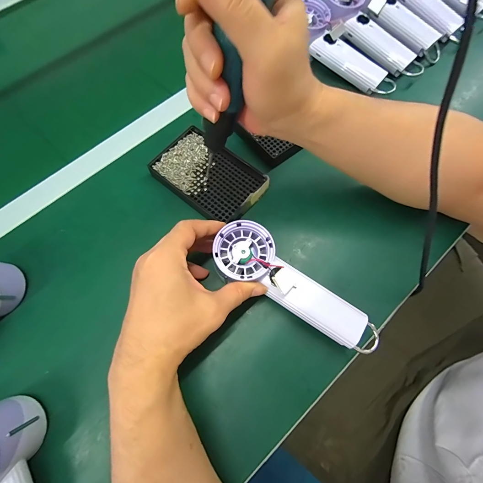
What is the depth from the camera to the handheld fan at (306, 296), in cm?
26.9
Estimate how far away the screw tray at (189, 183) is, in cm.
35.1
